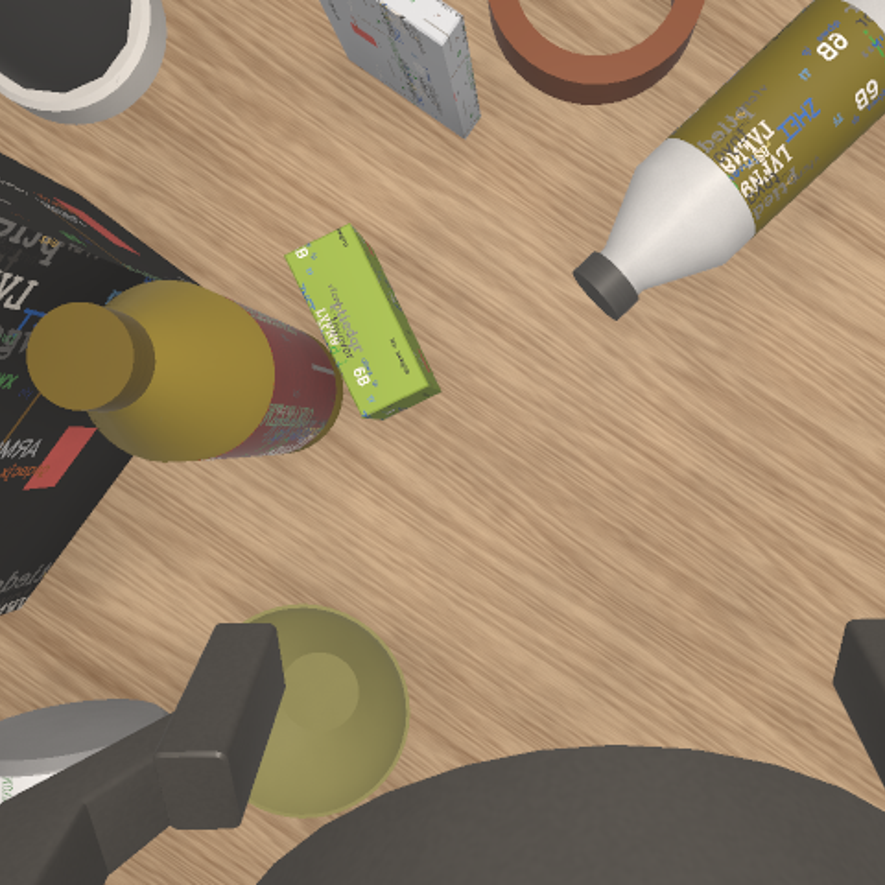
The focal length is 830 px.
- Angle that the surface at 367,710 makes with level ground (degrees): 39
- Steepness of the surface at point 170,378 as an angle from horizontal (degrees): 63
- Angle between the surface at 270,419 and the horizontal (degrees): 90
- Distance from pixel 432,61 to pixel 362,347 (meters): 0.12
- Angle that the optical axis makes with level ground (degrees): 83
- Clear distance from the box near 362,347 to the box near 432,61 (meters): 0.07
